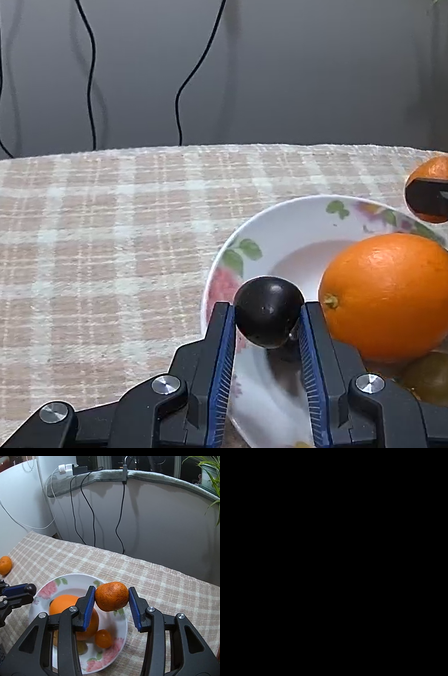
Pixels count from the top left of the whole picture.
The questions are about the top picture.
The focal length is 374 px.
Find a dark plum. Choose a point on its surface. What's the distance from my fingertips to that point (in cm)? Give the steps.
Where the fingertips would meet: at (266, 314), depth ≈ 13.1 cm
Dark plum: at (267, 312), depth ≈ 11.4 cm
Forward = object depth − fingertip depth = 11.4 − 13.1 = -1.7 cm
Right of the fingertips ≈ 0.0 cm
Down from the fingertips ≈ -0.5 cm
Distance = √(forward² + right² + down²) = √((-1.7)² + 0.0² + (-0.5)²) = 1.8 cm
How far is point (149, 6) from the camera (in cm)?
34.0
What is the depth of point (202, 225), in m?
0.233
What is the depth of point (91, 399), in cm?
14.4
